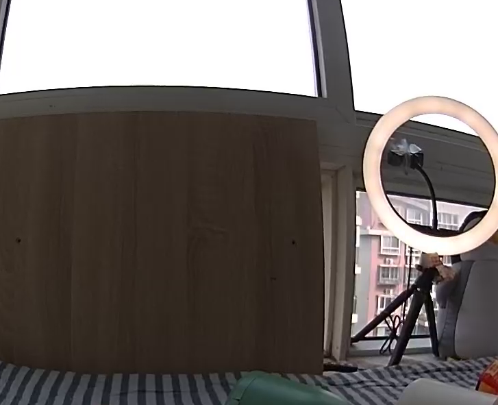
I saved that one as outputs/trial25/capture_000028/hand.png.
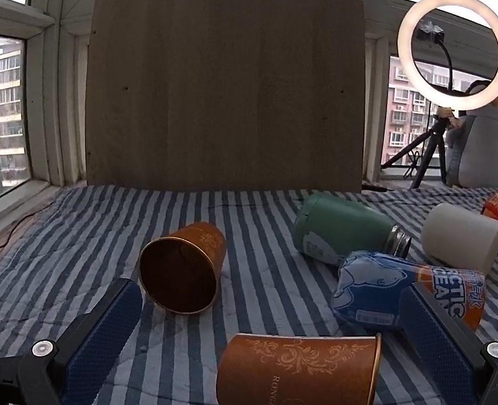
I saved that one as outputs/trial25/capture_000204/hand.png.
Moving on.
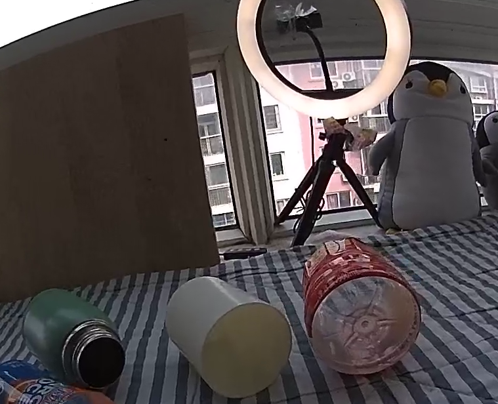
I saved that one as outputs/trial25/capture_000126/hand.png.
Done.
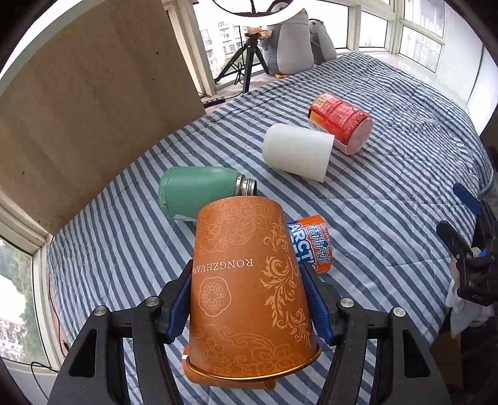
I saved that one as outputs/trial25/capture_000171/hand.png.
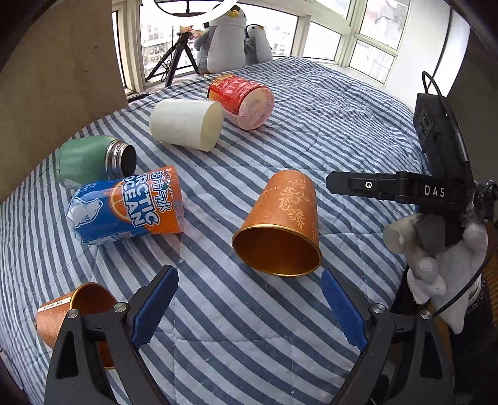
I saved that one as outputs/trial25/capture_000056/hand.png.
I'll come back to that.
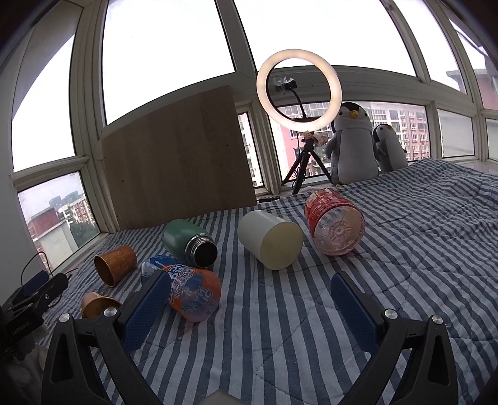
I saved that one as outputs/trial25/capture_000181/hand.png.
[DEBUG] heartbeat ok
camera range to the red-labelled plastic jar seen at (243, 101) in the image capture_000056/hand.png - 25.5 centimeters
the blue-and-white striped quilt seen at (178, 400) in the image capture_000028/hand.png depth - 45.6 centimeters
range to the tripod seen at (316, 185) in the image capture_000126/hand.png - 60.3 centimeters
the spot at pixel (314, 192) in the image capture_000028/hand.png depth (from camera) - 67.8 centimeters
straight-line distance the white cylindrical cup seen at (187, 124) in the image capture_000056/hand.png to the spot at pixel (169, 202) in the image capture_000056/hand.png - 13.2 centimeters
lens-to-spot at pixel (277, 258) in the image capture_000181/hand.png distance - 27.3 centimeters
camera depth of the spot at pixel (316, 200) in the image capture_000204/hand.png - 35.3 centimeters
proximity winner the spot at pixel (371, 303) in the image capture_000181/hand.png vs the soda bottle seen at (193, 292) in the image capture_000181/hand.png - the spot at pixel (371, 303) in the image capture_000181/hand.png
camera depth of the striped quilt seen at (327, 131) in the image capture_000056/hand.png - 34.9 centimeters
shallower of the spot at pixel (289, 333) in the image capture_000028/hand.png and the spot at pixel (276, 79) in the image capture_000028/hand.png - the spot at pixel (289, 333) in the image capture_000028/hand.png
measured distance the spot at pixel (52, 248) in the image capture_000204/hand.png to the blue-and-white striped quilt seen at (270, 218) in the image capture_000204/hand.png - 31.9 centimeters
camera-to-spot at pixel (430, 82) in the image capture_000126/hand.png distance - 60.2 centimeters
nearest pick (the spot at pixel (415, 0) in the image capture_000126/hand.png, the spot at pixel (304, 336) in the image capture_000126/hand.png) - the spot at pixel (304, 336) in the image capture_000126/hand.png
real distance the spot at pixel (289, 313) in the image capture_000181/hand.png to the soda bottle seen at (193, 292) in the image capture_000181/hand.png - 11.2 centimeters
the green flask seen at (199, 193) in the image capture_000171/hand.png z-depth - 22.8 centimeters
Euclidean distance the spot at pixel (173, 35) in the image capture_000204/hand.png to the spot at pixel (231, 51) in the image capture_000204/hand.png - 11.9 centimeters
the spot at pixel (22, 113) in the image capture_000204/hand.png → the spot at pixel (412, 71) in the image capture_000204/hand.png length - 85.3 centimeters
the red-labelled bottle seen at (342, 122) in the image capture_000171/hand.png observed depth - 25.4 centimeters
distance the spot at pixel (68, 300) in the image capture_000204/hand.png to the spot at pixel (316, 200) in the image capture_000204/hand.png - 29.0 centimeters
